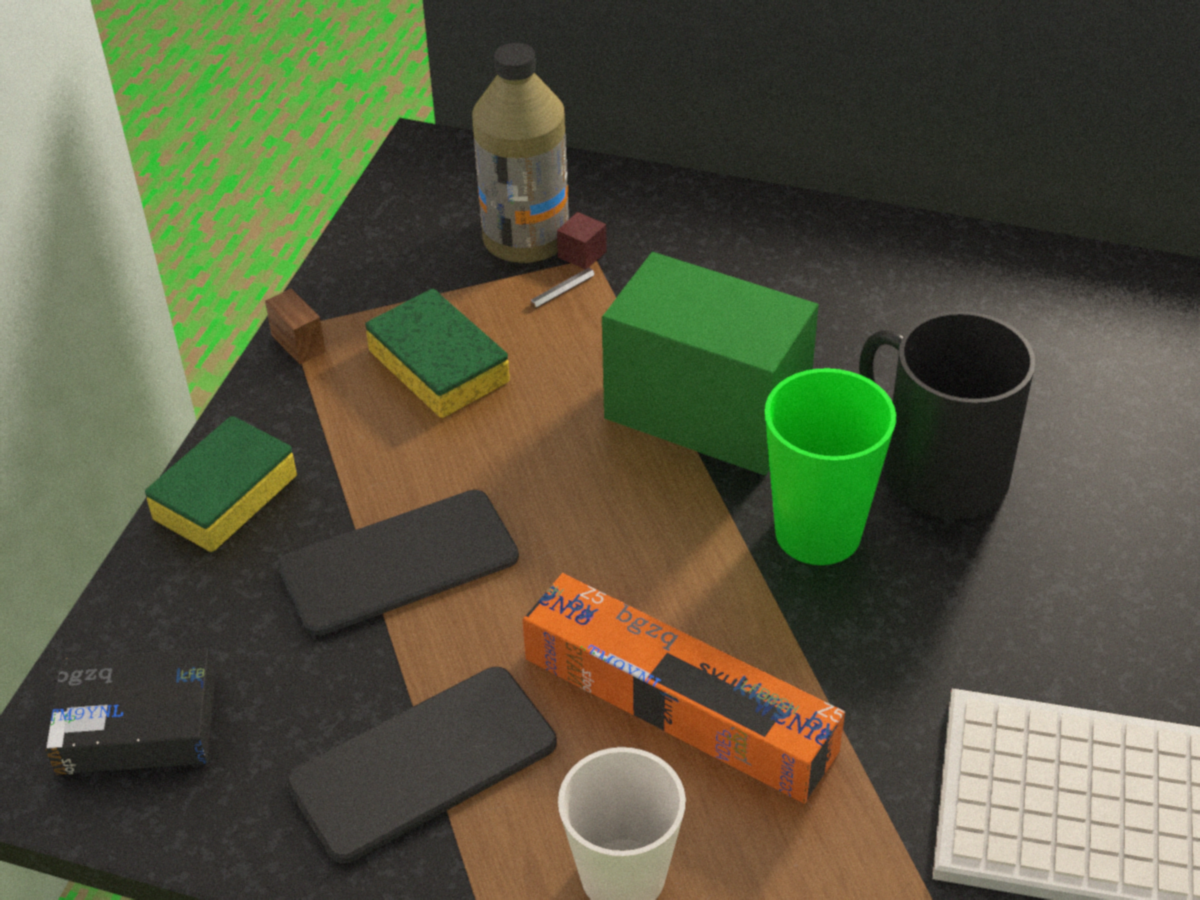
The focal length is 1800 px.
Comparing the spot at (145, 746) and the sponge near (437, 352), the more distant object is the sponge near (437, 352).
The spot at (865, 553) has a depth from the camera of 1.21 m.
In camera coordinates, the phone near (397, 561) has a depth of 1.20 m.
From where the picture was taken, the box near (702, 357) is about 1.21 m away.
